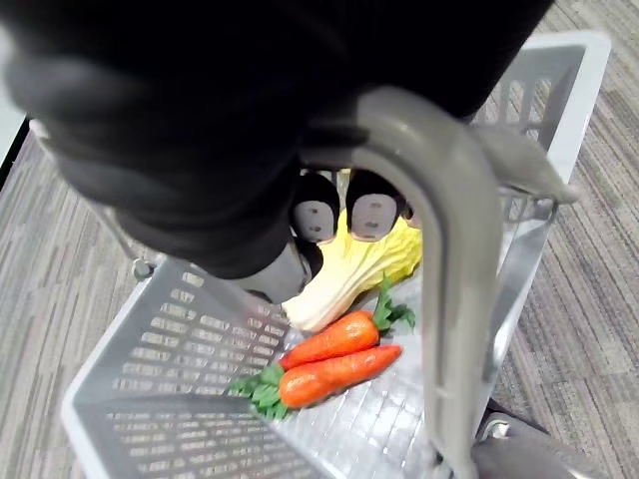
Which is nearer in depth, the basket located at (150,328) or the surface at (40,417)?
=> basket located at (150,328)
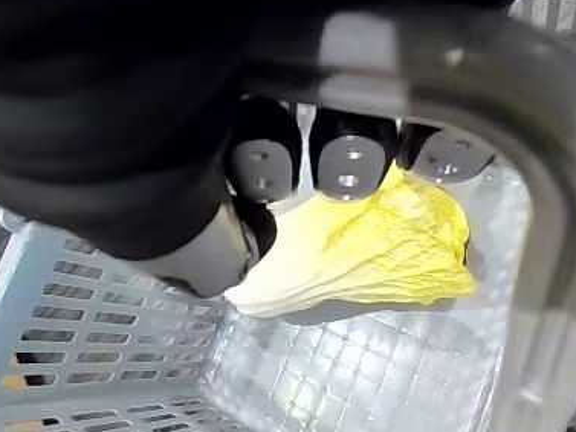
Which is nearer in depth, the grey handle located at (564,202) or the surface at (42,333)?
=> grey handle located at (564,202)
